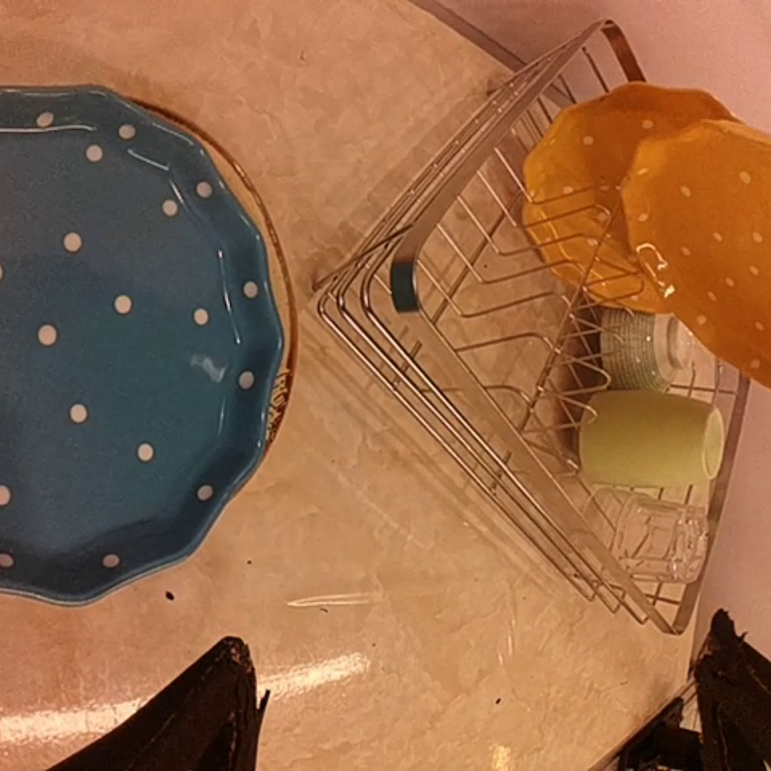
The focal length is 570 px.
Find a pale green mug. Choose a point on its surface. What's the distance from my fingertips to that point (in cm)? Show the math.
Where the fingertips would meet: at (474, 667), depth ~ 9.4 cm
Pale green mug: at (643, 437), depth ~ 41.7 cm
Ahead = object depth - fingertip depth = 41.7 - 9.4 = 32.3 cm
Right of the fingertips ~ 13.2 cm
Down from the fingertips ~ -1.2 cm
Straight-line distance = sqrt(ahead**2 + right**2 + down**2) = sqrt(32.3**2 + 13.2**2 + (-1.2)**2) = 34.9 cm
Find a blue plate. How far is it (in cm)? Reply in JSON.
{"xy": [118, 336], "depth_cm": 19.6}
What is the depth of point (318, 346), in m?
0.303
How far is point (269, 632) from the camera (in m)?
0.273
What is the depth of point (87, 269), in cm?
18.5
